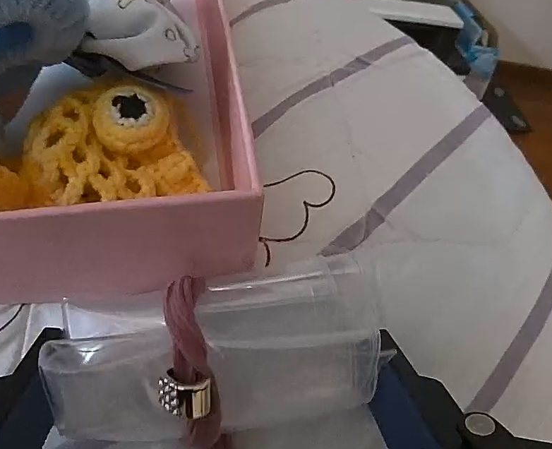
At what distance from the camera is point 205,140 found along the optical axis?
0.505 ft

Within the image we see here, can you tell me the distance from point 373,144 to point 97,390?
0.135m

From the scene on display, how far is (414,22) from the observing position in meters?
0.934

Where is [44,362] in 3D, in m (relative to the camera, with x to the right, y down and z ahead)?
(-0.053, 0.033, 0.087)

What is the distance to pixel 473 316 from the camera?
0.433ft

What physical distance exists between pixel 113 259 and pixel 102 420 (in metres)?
0.040

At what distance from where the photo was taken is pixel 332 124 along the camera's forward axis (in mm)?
174

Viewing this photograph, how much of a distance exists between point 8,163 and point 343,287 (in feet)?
0.340

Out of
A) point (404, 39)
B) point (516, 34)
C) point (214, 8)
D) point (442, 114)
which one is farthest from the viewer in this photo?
point (516, 34)

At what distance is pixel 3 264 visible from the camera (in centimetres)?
9.6

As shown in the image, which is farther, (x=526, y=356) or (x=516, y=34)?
(x=516, y=34)

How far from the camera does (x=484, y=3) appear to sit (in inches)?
49.11

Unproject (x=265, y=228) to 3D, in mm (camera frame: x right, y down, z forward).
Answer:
(-3, 1, 143)

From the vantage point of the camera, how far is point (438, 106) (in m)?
0.192

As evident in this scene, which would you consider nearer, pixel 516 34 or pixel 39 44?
pixel 39 44

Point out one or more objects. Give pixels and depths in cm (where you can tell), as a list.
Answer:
- bed [394, 104]: 18.8 cm
- clear bag [218, 367]

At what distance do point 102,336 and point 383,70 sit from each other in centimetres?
17.5

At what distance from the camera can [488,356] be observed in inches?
4.88
